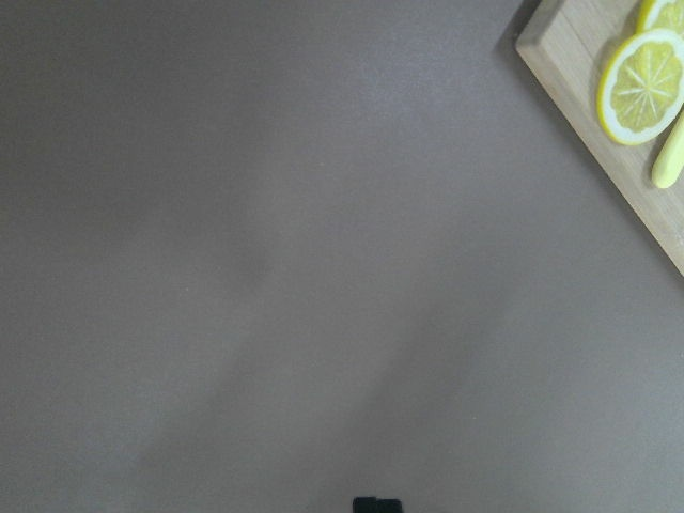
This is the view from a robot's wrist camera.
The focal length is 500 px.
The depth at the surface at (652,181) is 29.4 centimeters.
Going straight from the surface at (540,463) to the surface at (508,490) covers 3.0 centimeters.
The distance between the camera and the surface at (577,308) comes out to 32.0 centimeters.
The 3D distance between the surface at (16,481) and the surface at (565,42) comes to 30.2 centimeters.
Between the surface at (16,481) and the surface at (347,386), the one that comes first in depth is the surface at (16,481).
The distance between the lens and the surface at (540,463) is 33.9 centimeters.
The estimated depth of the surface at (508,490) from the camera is 32.9 centimeters.
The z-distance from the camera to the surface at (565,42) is 24.0 centimeters.
